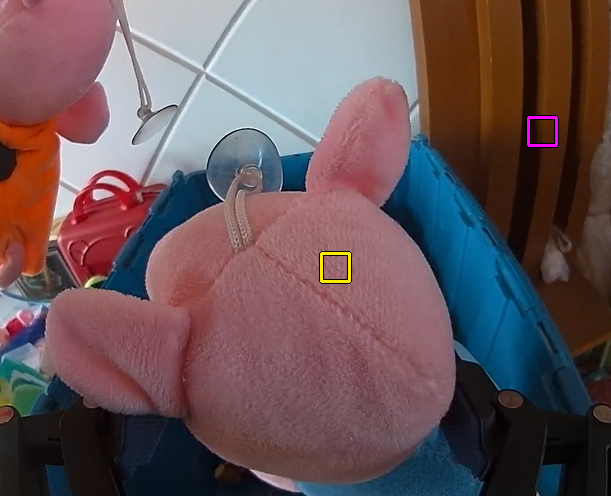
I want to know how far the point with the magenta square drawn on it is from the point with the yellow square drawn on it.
76.7 centimeters
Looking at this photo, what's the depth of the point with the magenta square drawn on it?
60.2 centimeters
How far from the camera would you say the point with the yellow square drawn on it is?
7.6 centimeters
